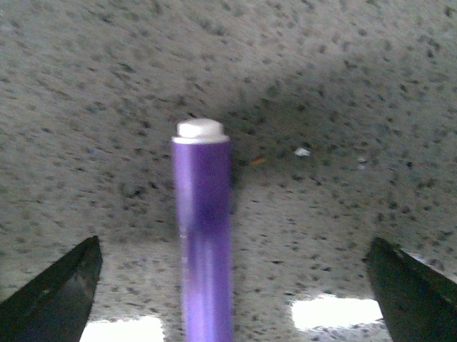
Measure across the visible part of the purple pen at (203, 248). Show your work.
Real size ≈ 1.5 cm
Endpoints: (181, 249), (230, 248)
Size in pixels = √((230 − 181)² + (249 − 248)²) = 49 px
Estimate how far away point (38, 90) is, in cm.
10.0
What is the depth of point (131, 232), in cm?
10.8
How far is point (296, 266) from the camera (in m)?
0.107
